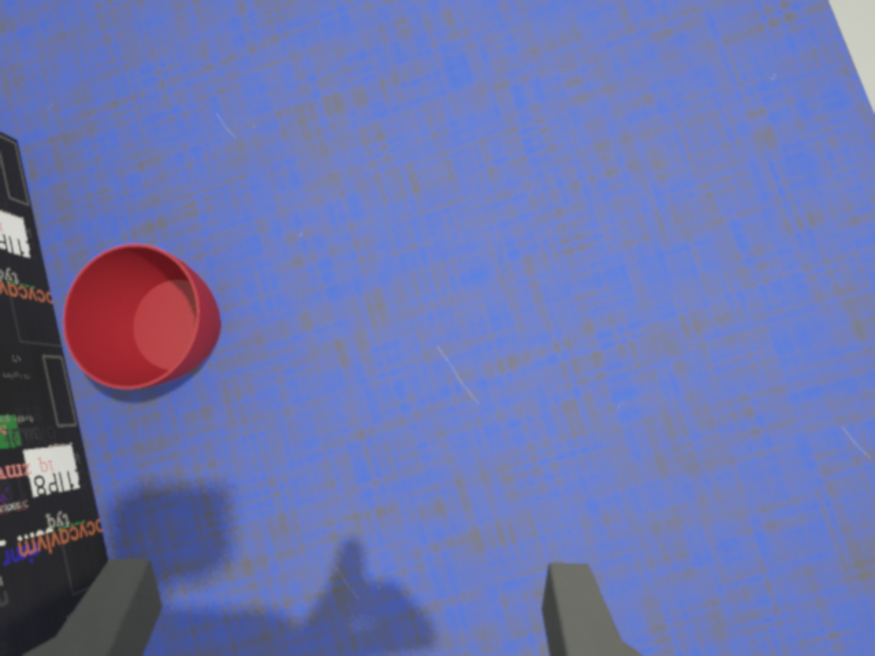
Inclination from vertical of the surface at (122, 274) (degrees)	12
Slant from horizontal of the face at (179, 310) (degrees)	0
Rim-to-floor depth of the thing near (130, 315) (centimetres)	3
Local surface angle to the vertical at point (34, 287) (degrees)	0
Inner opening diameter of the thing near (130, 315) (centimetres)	5
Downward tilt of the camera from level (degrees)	80
